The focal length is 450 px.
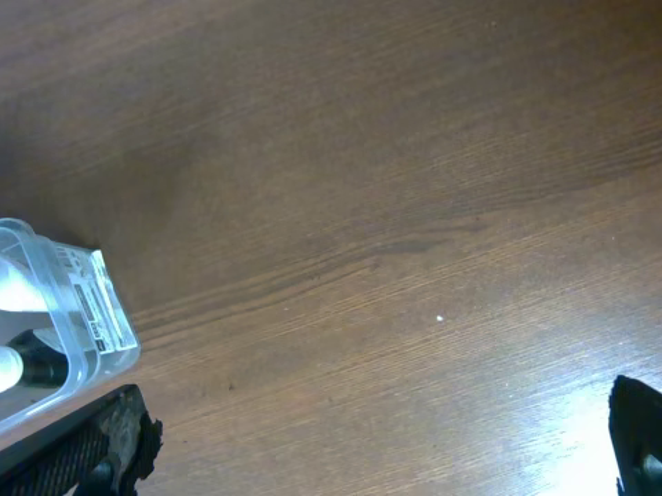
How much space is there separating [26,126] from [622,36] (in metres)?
0.564

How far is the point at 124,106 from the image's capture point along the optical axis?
43.4 centimetres

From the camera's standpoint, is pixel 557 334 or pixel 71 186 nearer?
pixel 557 334

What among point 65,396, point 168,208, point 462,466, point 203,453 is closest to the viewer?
point 65,396

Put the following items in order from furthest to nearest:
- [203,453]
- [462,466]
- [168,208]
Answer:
[168,208] → [203,453] → [462,466]

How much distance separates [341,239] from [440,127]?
0.135m

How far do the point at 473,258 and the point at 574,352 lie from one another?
0.377 ft

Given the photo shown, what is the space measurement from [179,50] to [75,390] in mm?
312

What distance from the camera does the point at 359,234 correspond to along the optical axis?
0.395 metres

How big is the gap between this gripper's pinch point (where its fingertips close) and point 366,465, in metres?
0.317

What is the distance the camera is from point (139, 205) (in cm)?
42.1

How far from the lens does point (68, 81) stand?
17.47 inches

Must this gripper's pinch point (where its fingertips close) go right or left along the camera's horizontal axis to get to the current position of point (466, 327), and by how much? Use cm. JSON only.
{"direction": "right", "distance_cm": 11.0}

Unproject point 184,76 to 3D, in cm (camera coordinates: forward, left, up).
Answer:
(43.1, 13.8, 16.2)

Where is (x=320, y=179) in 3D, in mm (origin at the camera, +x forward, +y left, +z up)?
(404, 8, 61)

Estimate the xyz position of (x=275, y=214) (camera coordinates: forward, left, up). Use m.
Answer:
(0.405, 0.049, 0.030)

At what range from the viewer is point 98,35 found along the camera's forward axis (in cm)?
44.6

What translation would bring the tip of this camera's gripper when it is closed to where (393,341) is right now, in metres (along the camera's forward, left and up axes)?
(0.287, -0.048, -0.045)

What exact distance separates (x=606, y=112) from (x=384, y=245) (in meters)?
0.232

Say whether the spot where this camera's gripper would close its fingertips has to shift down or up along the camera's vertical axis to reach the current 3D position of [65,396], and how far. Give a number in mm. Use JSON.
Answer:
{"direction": "down", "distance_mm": 65}

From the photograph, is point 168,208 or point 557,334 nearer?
point 557,334

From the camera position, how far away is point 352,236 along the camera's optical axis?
39.5 centimetres

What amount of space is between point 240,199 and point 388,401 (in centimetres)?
22.0

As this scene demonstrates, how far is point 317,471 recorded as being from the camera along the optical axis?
1.241ft

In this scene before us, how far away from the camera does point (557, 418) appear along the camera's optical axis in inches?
14.16

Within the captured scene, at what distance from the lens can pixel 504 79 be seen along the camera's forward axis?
0.395 metres
